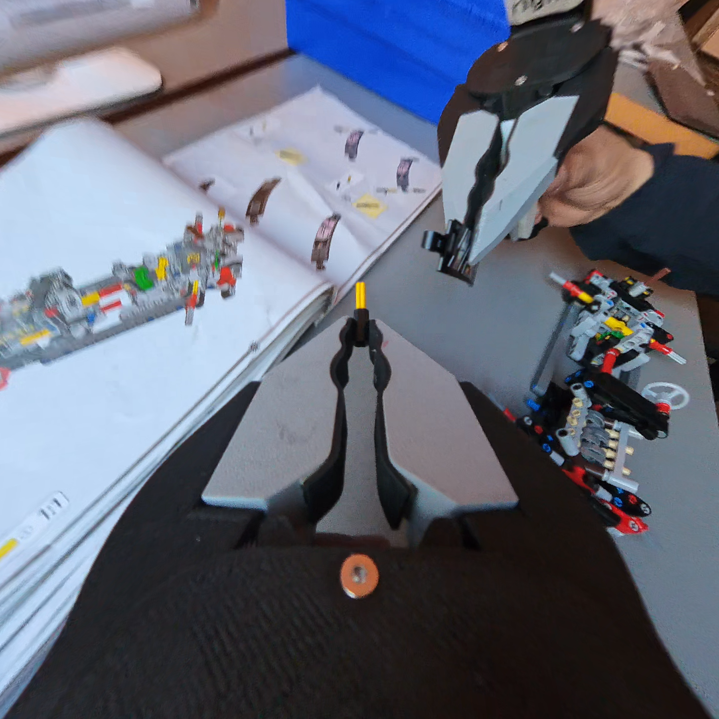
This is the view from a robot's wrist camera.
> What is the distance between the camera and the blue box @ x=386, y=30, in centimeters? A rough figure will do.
36 cm.
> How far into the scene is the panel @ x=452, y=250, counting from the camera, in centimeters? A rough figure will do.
16 cm.
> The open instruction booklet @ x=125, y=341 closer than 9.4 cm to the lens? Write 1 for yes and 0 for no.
0
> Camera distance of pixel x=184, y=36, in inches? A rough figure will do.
15 in.
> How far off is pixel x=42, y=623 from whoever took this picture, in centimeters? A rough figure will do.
13 cm.
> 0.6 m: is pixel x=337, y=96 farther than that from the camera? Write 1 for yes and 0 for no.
0
